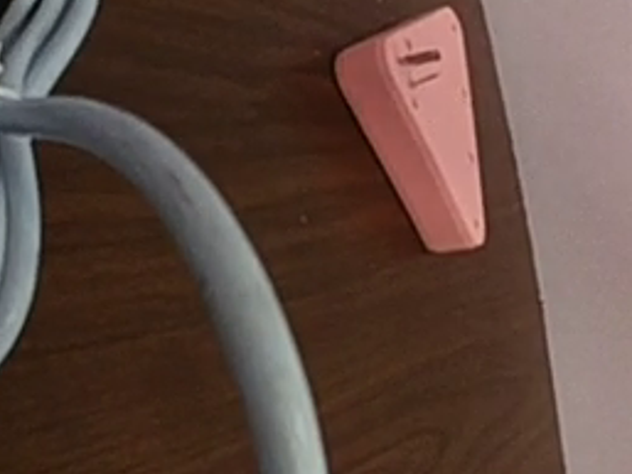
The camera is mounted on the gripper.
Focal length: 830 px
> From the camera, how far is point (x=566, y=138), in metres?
0.700
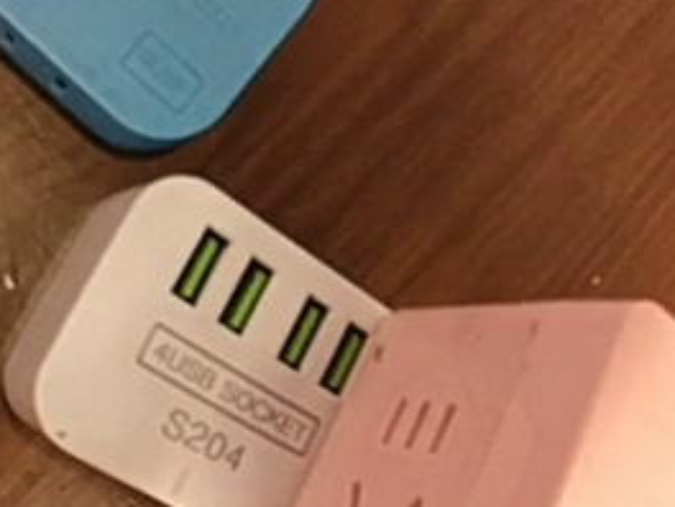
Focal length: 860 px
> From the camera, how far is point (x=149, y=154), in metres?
0.166
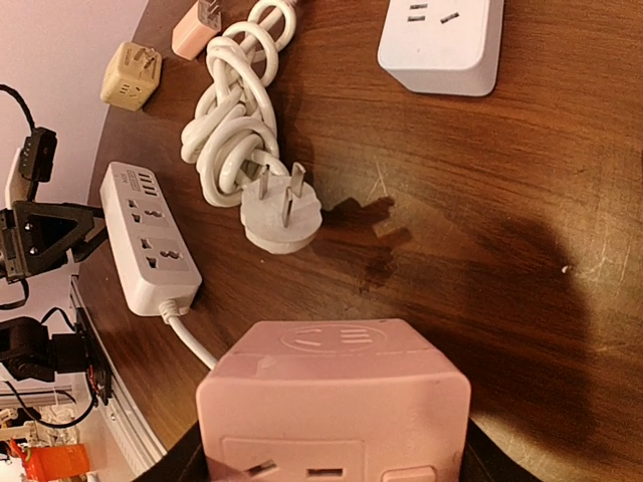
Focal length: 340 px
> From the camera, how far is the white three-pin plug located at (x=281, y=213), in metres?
0.135
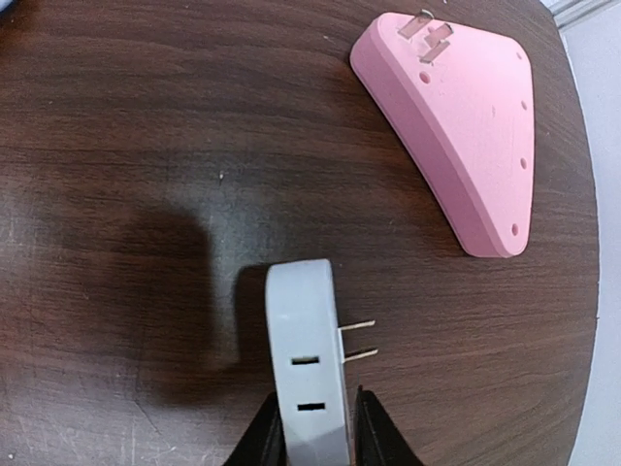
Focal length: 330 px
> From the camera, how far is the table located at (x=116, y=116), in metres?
0.111
